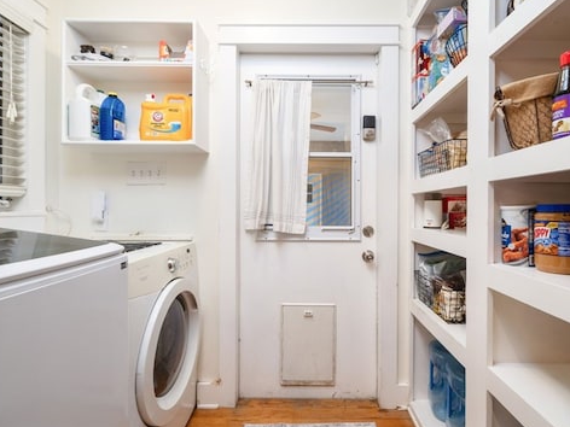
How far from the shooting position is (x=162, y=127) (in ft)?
4.97

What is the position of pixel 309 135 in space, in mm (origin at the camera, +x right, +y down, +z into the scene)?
(153, -454, 1621)

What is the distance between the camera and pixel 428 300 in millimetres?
1343

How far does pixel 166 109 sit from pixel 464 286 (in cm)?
168

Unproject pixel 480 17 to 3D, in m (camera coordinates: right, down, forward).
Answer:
(0.64, -0.64, 0.85)

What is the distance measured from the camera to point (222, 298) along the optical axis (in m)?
1.65

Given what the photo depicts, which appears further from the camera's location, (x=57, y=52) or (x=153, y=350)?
(x=57, y=52)

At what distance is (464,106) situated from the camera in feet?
4.22

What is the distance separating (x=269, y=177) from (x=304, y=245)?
441 millimetres

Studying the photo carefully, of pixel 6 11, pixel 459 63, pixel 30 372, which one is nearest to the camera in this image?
pixel 30 372

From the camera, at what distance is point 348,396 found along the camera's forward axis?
1644 millimetres

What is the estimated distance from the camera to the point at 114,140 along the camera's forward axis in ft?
5.00

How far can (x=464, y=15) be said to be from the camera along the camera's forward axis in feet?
3.39

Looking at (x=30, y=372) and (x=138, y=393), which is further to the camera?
(x=138, y=393)

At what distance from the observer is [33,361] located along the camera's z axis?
0.62 m

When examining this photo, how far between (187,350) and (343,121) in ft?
4.92

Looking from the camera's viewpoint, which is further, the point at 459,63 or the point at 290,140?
the point at 290,140

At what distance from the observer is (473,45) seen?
0.88 meters

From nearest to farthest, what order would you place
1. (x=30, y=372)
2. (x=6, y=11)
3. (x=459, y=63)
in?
1. (x=30, y=372)
2. (x=459, y=63)
3. (x=6, y=11)

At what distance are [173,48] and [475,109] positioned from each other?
1.62 metres

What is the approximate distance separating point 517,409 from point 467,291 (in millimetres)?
342

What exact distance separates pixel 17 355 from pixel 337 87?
1658 mm

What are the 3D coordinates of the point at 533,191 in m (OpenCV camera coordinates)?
(0.77, -0.07, 0.81)
